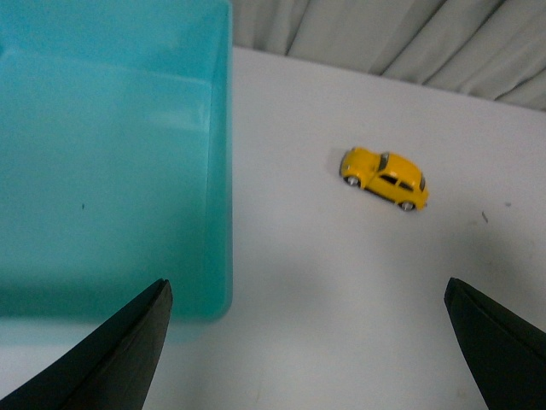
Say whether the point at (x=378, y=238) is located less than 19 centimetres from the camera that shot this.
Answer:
No.
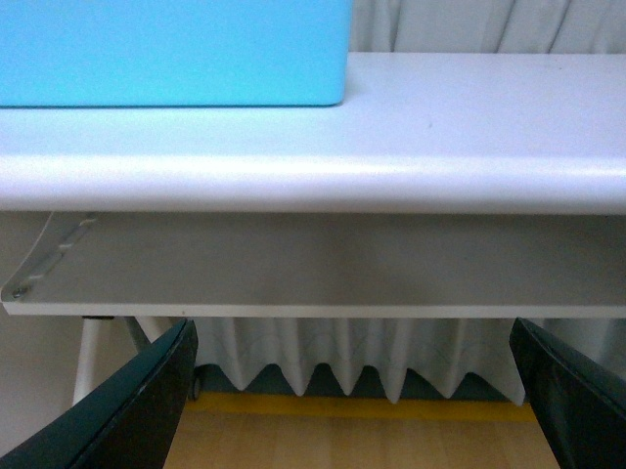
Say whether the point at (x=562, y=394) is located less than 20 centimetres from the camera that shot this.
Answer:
Yes.
